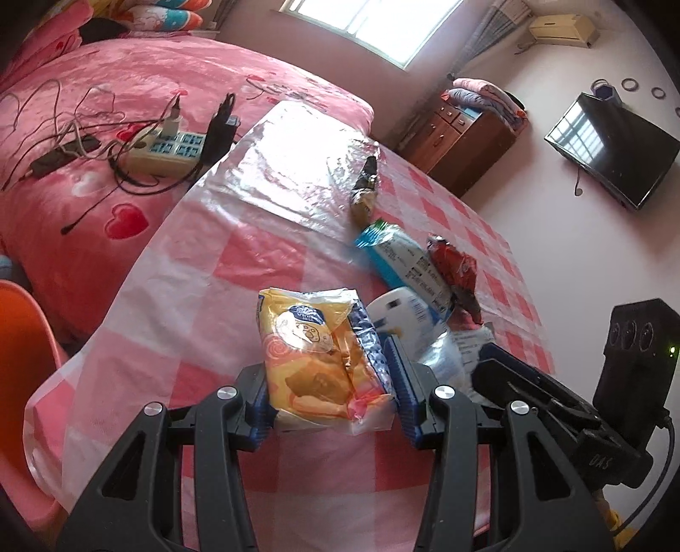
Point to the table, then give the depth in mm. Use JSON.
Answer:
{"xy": [204, 306], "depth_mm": 129}

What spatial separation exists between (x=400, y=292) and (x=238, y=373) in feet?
0.367

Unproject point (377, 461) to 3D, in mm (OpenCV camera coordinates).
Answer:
(24, 106, 122)

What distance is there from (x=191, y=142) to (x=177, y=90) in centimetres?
36.3

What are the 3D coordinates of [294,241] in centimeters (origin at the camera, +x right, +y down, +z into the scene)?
(-3.1, -2.7, 19.3)

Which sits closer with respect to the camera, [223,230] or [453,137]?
[223,230]

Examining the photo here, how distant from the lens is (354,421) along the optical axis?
0.085 meters

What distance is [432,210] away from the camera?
0.391 m

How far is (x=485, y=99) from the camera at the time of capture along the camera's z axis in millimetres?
1115

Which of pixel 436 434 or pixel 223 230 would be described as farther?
pixel 223 230

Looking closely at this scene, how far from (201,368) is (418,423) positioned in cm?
10.0

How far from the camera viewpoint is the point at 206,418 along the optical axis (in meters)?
0.062

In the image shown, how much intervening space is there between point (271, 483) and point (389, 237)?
0.194 metres

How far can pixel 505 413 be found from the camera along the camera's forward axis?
63 millimetres

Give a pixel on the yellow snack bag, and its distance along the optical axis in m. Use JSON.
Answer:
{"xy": [321, 361], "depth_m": 0.095}

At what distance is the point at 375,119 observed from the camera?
225.9 centimetres

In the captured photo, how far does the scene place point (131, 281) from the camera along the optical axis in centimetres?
11.0

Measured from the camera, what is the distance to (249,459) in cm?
9.5

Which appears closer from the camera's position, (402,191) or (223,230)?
(223,230)
